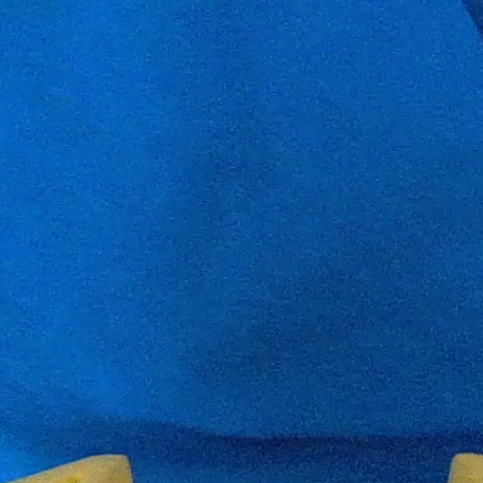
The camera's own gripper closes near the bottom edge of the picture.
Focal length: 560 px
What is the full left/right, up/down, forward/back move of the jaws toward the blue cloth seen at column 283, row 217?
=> 0.001 m left, then 0.033 m up, then 0.036 m forward
